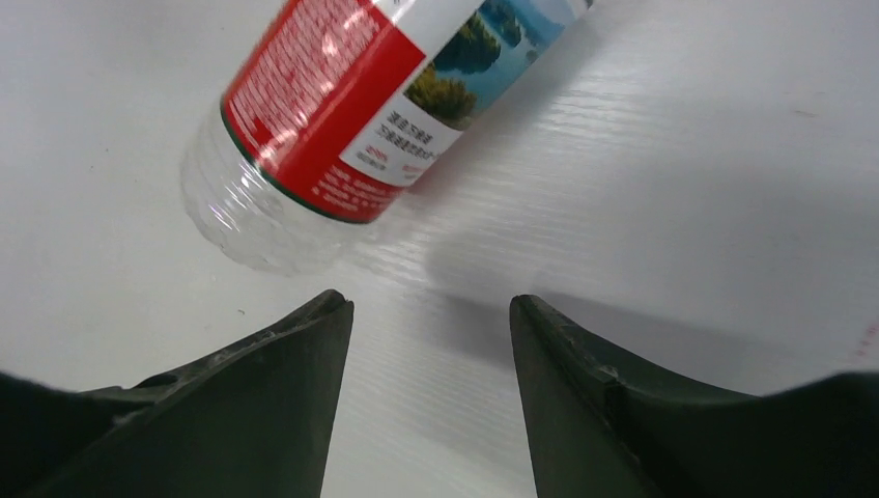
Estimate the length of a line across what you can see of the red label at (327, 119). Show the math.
Actual size ~ 5.1 cm
Endpoints: (280, 189), (393, 25)
Apparent size = sqrt((393 - 280)**2 + (189 - 25)**2) = 199 px
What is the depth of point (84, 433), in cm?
4.4
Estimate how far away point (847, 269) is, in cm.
12.9
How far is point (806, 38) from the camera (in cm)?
12.3
